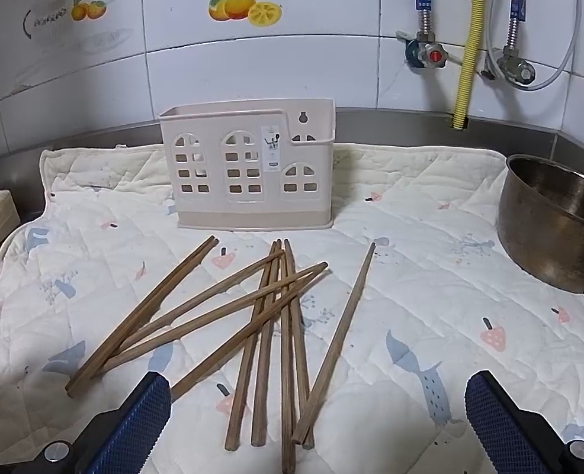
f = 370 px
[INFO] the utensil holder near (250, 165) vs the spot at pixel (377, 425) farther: The utensil holder near (250, 165).
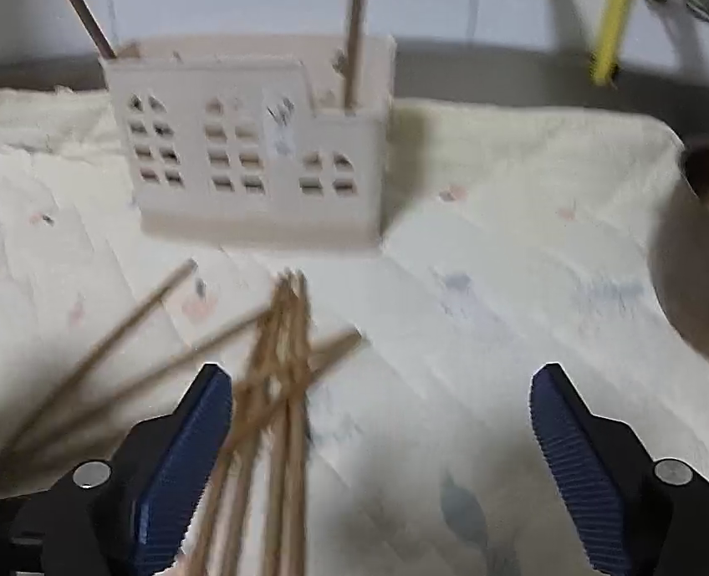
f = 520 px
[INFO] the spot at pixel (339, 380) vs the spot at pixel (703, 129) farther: The spot at pixel (703, 129).
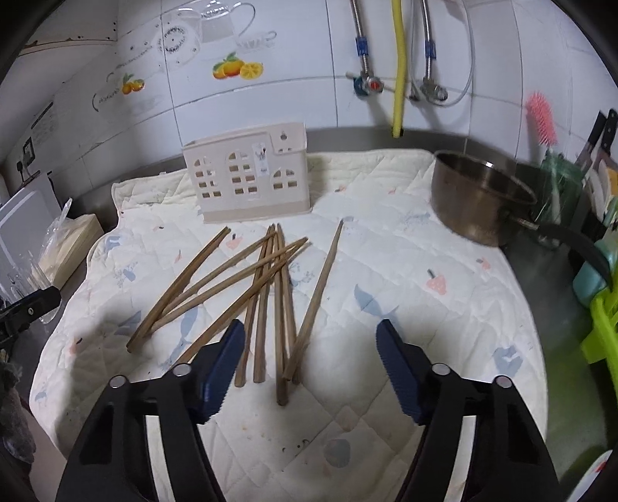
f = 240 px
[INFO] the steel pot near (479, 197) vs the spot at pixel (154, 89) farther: The spot at pixel (154, 89).
